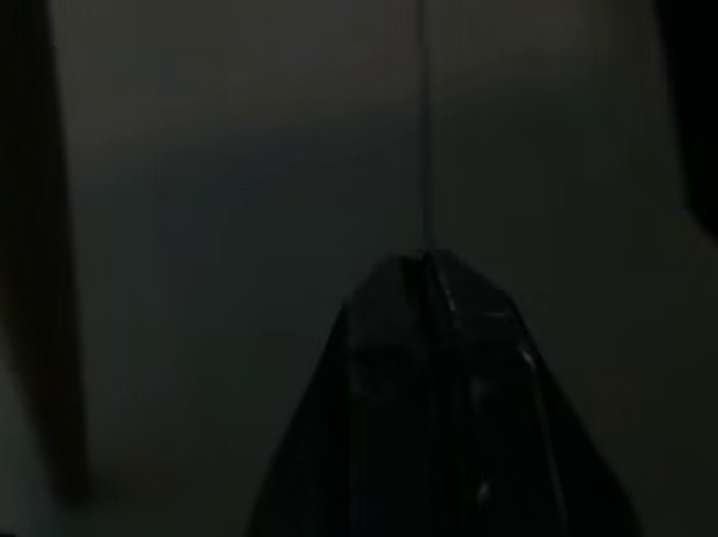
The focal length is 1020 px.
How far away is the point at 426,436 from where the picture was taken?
0.250ft

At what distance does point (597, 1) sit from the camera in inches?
34.06

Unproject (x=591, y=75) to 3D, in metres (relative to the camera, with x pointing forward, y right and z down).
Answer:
(0.843, 0.195, -0.162)

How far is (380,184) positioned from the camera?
81.6 cm

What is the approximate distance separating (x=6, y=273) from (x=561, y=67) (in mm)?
527

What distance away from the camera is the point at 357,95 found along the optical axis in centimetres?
84.2

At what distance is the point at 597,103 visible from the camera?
83.5 cm

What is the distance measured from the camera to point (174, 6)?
0.87 meters

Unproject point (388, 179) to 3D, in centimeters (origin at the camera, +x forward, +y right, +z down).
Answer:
(81.6, 2.4, -7.2)

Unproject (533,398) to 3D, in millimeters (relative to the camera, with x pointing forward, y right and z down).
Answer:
(81, 14, 10)

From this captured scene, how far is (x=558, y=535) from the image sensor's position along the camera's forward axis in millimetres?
72

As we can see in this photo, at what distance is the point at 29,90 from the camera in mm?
391

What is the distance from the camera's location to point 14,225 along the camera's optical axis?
0.45 m
